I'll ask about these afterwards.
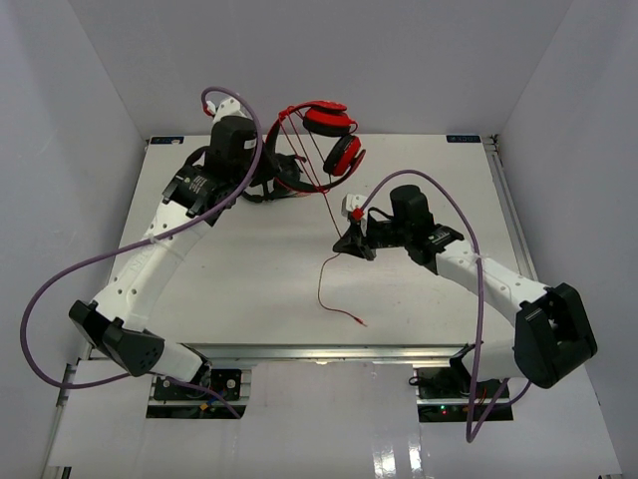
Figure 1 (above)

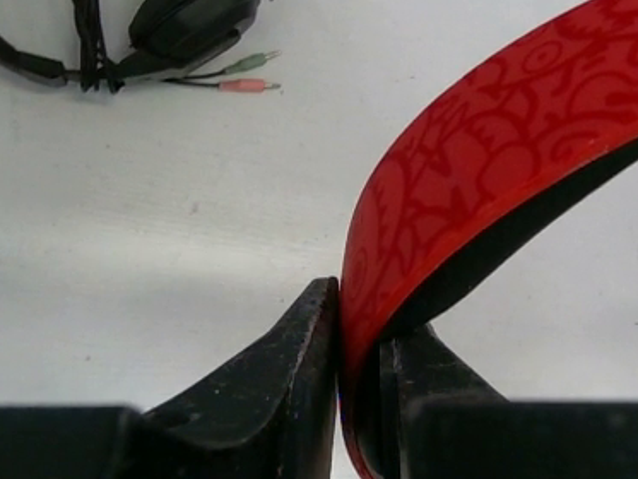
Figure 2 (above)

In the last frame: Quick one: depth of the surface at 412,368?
Somewhere near 9.1cm.

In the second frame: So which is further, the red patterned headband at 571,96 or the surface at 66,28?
That would be the surface at 66,28.

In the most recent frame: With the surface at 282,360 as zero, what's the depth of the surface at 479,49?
It's 48.4cm deeper.

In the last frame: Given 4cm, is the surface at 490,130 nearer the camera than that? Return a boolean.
false

